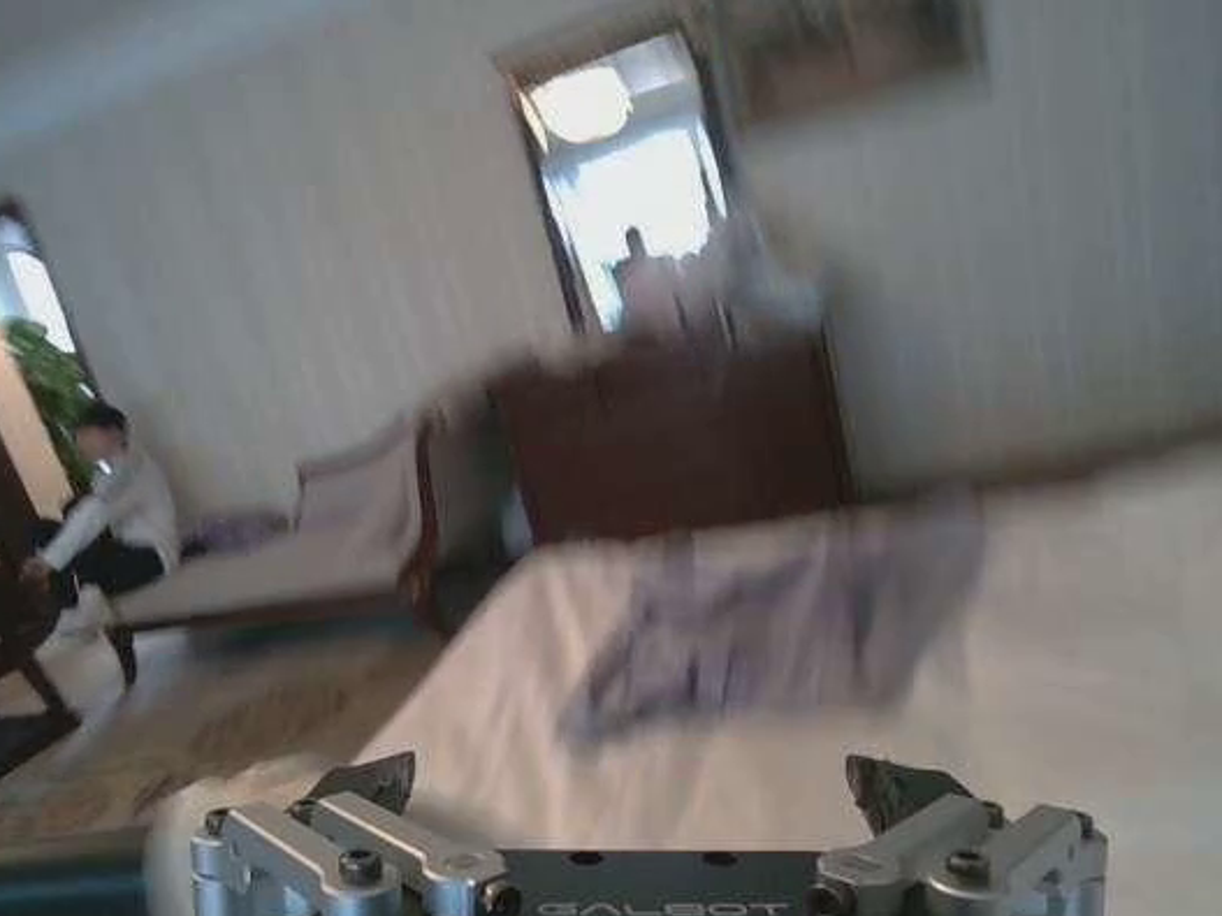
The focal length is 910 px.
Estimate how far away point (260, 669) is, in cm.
360.7
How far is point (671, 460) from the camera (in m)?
3.110
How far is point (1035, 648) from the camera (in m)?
1.037
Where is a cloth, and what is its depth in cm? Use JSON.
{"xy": [822, 627], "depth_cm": 109.2}
